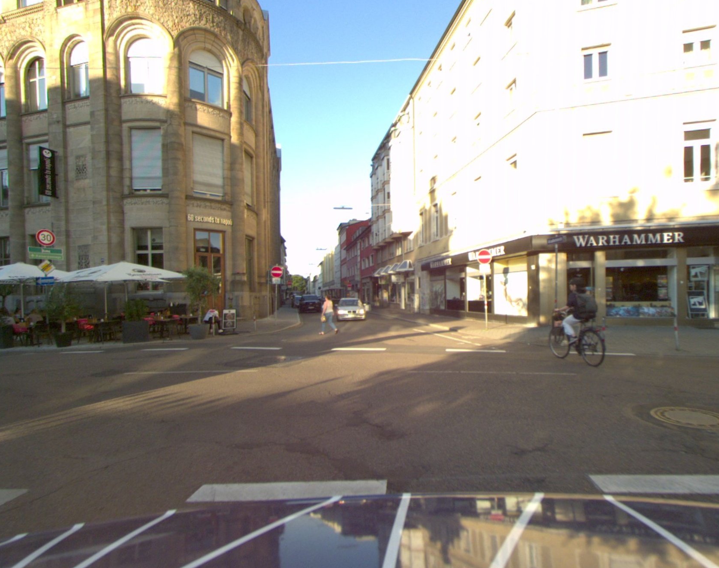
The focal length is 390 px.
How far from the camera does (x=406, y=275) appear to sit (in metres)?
35.9

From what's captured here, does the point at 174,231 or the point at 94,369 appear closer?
the point at 94,369

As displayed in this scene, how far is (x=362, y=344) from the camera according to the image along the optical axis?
40.7 feet

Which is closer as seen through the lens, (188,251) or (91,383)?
(91,383)

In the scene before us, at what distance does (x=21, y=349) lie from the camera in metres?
15.5

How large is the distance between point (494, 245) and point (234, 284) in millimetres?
15218

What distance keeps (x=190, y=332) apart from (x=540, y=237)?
15806 mm

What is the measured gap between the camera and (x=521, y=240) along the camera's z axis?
16.0m

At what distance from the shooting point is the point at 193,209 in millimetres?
23358

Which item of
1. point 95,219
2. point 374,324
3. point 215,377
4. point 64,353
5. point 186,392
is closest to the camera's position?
point 186,392

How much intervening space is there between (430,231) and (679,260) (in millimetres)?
16547

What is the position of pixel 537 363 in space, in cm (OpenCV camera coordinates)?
(402, 177, 826)

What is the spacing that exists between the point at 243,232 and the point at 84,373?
53.1 ft

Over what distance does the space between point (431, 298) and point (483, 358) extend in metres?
18.7

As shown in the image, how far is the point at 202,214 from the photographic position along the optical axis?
77.4 feet

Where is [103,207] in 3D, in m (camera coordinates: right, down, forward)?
(-13.39, -4.02, 22.96)

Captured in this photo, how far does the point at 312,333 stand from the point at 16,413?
11.7 metres

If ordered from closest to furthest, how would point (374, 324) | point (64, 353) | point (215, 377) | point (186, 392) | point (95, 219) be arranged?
point (186, 392) < point (215, 377) < point (64, 353) < point (374, 324) < point (95, 219)

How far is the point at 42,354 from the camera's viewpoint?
47.8 ft

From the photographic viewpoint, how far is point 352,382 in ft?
23.5

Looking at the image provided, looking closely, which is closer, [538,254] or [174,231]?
[538,254]

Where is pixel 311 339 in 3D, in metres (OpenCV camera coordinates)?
(-1.69, 2.08, 14.92)

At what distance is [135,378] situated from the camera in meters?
8.84
